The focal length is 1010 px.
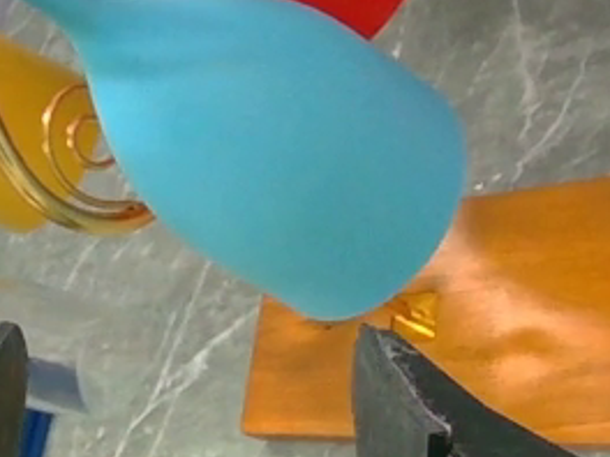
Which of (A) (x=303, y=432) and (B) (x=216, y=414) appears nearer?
(A) (x=303, y=432)

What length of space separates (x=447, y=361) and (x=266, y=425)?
0.112 m

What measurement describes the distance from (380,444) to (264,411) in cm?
42.6

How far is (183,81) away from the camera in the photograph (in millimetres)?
253

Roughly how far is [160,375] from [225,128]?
0.401m

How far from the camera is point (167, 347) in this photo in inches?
25.16

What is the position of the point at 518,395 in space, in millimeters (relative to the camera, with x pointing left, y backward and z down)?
(-92, -447, 73)

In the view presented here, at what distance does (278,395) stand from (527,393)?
0.146m

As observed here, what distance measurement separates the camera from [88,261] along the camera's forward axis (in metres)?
0.731

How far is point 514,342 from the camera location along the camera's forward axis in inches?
17.97

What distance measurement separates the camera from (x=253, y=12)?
0.264 meters

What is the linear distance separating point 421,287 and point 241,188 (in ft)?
0.812

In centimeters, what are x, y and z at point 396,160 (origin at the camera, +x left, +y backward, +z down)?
(-2.5, -28.2, -1.9)

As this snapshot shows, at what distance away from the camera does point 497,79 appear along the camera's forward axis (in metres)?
0.544

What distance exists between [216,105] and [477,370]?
0.252 m

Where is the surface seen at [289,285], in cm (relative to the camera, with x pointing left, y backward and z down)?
(0.5, -29.8, 1.7)

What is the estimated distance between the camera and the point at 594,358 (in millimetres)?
430

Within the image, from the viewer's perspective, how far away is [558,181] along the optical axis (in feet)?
1.629

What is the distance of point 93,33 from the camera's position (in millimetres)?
250
